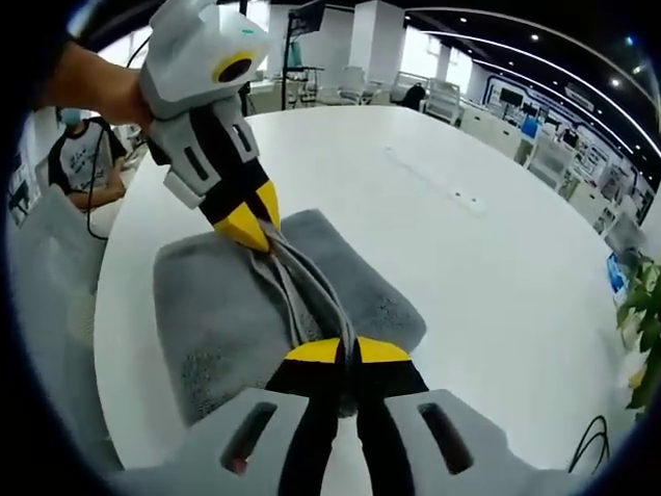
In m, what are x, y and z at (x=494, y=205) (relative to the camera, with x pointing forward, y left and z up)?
(0.328, -0.310, 0.079)

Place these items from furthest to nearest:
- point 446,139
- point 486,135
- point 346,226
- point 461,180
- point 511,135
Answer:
point 486,135 → point 511,135 → point 446,139 → point 461,180 → point 346,226

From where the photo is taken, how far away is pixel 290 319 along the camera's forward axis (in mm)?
154

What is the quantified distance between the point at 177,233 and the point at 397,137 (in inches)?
21.85

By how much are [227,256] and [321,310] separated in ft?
0.356

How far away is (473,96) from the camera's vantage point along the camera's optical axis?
14.210ft

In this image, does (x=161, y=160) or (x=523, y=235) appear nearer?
(x=161, y=160)

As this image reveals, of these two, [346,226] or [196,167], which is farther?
[346,226]

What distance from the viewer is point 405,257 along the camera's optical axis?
0.232 metres

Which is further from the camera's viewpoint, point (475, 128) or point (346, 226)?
point (475, 128)

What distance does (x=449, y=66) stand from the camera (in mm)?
3776

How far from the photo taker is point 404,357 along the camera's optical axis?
87 millimetres

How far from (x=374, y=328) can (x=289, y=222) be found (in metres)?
0.147

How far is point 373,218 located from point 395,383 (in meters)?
0.226

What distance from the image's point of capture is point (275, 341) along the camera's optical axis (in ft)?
0.486

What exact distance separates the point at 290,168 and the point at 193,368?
32.8 cm

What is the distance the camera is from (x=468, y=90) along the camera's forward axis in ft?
13.908

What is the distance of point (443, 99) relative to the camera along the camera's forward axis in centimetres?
198.1

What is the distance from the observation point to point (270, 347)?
0.145m

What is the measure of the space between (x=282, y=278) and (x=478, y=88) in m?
7.636

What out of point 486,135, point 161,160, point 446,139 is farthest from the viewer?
point 486,135

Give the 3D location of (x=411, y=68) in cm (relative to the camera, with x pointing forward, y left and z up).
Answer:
(371.7, -188.1, 434.0)

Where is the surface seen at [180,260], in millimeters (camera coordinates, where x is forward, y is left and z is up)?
(185, 153, -14)
